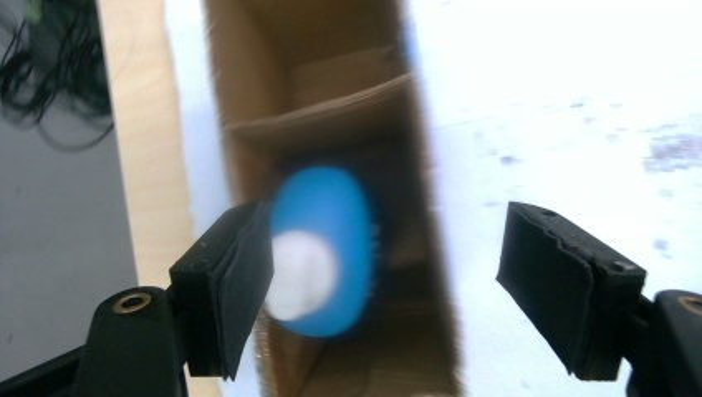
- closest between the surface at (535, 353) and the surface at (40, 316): the surface at (535, 353)
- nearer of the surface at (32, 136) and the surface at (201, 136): the surface at (201, 136)
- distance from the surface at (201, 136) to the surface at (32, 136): 109 cm
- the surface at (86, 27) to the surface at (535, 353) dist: 134 cm
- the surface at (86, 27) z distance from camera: 104 cm
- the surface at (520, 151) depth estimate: 32 cm
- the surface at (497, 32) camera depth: 32 cm
